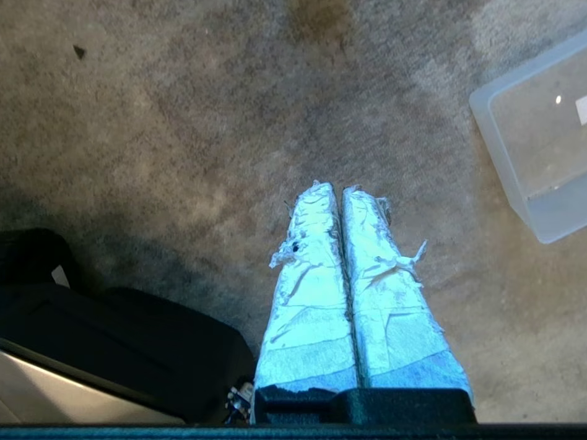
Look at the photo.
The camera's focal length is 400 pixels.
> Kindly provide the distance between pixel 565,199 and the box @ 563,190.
1.9 centimeters
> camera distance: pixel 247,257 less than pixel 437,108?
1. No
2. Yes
1. No
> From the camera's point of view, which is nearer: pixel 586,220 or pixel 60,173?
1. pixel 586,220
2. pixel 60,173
1. pixel 586,220
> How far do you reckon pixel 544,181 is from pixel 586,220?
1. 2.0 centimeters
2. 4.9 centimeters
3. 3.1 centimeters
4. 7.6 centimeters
4. 7.6 centimeters
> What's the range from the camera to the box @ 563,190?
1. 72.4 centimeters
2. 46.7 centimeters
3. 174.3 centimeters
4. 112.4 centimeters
2. 46.7 centimeters
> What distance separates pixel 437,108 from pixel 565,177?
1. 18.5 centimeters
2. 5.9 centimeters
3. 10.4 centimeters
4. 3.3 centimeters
1. 18.5 centimeters
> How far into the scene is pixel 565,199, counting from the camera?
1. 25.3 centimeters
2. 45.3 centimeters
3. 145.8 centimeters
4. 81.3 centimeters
2. 45.3 centimeters
